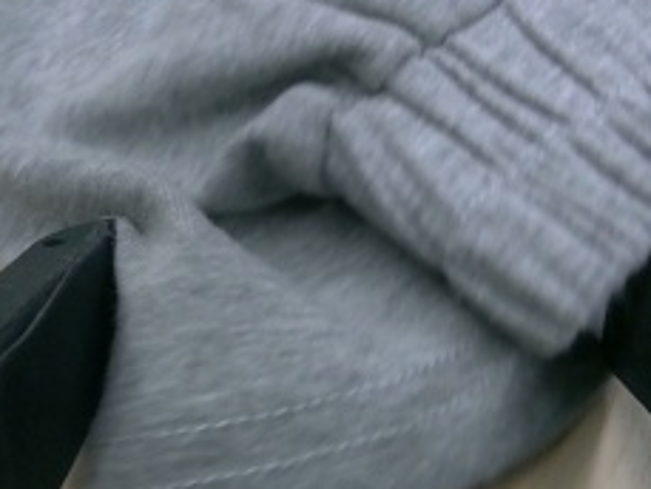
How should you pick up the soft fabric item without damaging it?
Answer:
Pinch a fold of the fabric gently and lift slowly so it doesn't snag or stretch.
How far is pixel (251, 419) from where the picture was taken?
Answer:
7.4 cm.
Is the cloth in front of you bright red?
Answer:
No, the cloth is grey.
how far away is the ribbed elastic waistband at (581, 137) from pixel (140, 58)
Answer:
6.7 cm.
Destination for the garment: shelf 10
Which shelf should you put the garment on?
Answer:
Shelf 10
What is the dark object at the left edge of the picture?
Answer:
It is one of your own black gripper fingers.
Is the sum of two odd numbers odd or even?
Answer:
The sum of two odd numbers is always even.
